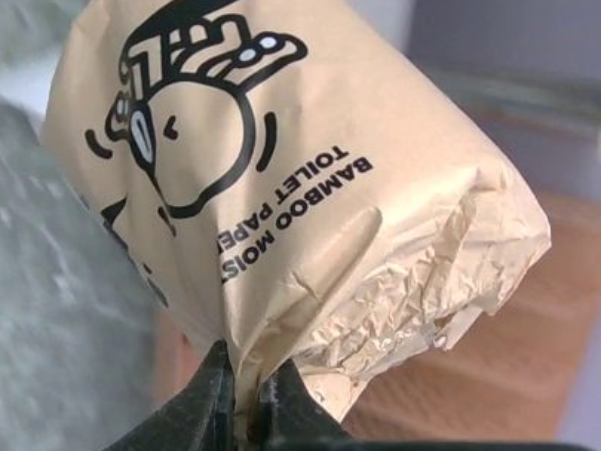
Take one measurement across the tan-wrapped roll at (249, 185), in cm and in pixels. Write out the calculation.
Actual size ≈ 8.0 cm
Opposite edges: (138, 266), (415, 67)
Size in pixels = √((415 − 138)² + (266 − 67)²) = 341 px
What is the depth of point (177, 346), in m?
0.537
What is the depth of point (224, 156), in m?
0.126
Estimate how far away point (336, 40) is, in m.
0.130
